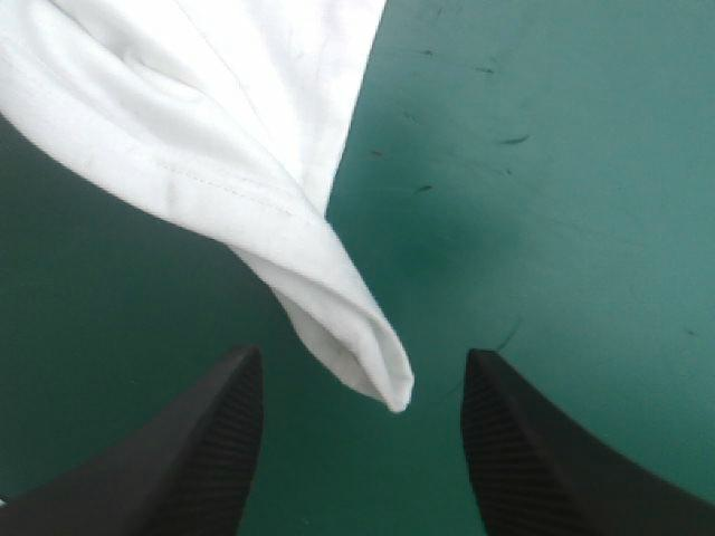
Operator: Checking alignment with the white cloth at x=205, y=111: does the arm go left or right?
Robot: left
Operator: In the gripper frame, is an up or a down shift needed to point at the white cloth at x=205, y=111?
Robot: up
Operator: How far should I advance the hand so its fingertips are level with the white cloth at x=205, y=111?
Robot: 0.060 m
